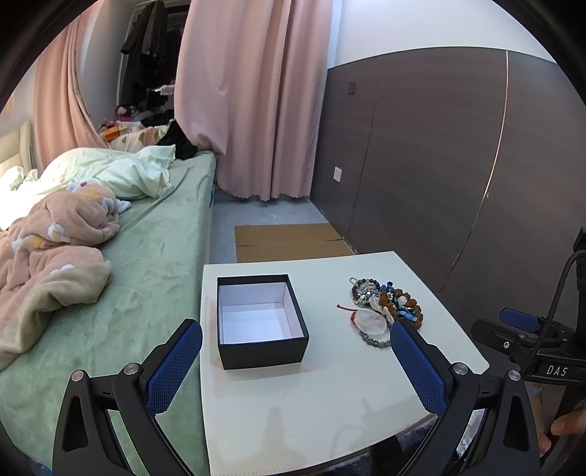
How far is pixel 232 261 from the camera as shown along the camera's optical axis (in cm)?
113.9

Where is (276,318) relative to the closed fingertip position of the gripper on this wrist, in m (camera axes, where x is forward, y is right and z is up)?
(0.198, -0.028, -0.061)

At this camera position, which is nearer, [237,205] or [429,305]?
[429,305]

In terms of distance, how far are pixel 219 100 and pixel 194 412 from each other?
5.331ft

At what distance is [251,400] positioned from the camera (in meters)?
0.217

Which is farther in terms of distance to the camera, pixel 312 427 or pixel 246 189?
pixel 246 189

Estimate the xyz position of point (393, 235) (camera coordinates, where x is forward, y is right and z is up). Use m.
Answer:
(0.985, 0.460, 0.090)

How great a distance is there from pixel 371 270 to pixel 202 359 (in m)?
0.361

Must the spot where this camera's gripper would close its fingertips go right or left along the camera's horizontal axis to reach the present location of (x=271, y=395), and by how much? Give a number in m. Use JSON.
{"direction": "left", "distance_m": 0.028}

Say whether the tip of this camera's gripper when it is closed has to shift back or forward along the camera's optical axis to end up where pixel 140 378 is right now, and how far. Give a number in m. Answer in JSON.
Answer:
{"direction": "back", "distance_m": 0.074}

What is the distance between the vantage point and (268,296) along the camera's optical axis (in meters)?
0.341

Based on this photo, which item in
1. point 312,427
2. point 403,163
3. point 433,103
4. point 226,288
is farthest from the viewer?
point 403,163

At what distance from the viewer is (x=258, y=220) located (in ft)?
5.044

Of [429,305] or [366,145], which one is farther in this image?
[366,145]

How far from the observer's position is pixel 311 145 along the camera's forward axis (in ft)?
5.229

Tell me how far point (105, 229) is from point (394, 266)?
0.670 meters

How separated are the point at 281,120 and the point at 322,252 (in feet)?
3.188

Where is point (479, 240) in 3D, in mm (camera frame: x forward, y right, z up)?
(548, 597, 46)

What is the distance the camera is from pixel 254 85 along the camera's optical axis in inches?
46.97

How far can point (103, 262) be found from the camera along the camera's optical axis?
0.305 meters

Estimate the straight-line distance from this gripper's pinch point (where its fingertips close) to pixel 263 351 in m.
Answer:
0.132

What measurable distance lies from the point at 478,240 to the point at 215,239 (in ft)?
4.276

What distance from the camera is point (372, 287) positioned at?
0.402 metres

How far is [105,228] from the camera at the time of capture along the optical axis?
1.274ft

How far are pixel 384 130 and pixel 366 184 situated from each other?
31.9 centimetres

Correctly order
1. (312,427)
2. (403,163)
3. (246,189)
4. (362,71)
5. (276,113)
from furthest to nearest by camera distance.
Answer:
(246,189)
(276,113)
(362,71)
(403,163)
(312,427)

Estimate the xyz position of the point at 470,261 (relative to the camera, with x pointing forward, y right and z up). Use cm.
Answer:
(59.0, 58.8, -2.5)
